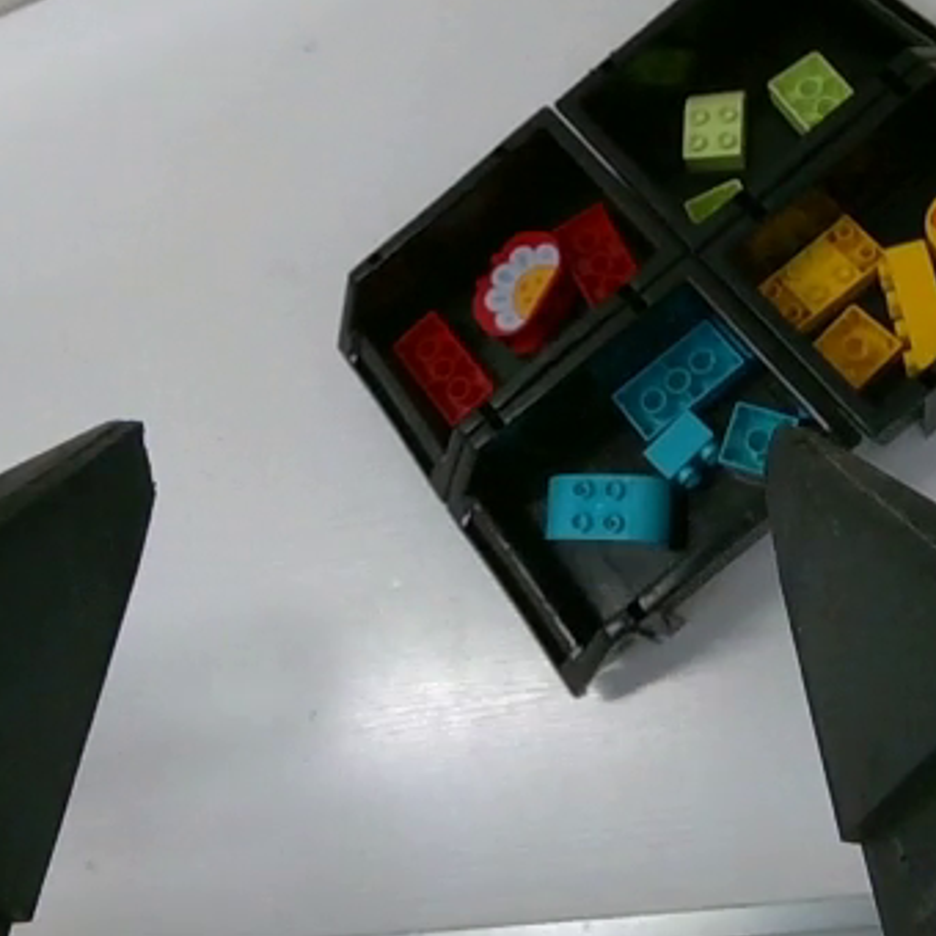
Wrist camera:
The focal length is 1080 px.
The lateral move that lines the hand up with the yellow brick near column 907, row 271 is 8 inches to the right.
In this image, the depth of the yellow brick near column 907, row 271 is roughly 21 inches.
